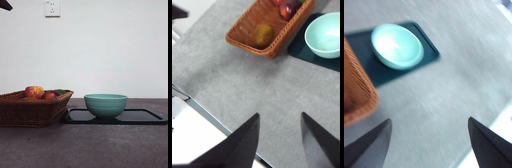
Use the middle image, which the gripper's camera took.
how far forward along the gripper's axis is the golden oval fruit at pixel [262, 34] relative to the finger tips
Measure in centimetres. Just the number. 39.0
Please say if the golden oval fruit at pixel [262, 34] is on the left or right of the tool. left
